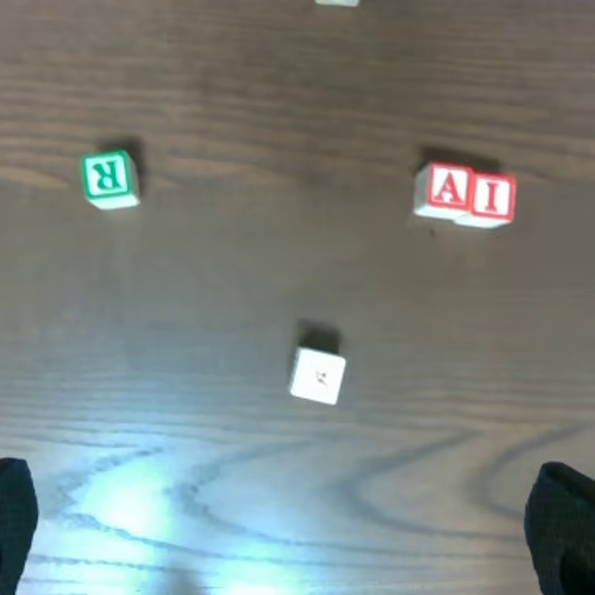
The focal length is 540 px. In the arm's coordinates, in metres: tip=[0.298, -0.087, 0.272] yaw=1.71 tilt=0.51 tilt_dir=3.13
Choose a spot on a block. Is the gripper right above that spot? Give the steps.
Block: at (109, 172)
Where the gripper would land: (241, 363)
Error right in the image ≈ -0.086 m
Error up in the image ≈ 0.124 m
Image right, in the arm's axes = (cos(yaw), sin(yaw)) = (cos(1.71), sin(1.71)) = (-0.139, 0.990)
Image up, in the arm's axes = (-sin(yaw), cos(yaw)) = (-0.990, -0.139)
Move = error right × image right + error up × image up = -0.086 × (-0.139, 0.990) + 0.124 × (-0.990, -0.139) = (-0.111, -0.102) m
New position = tip + move = (0.298, -0.087) + (-0.111, -0.102) = (0.187, -0.189) m
Length of the move = √((-0.111)² + (-0.102)²) = 0.151 m
Lined up (within 0.02 m)? 0.151 ≥ 0.02, so no
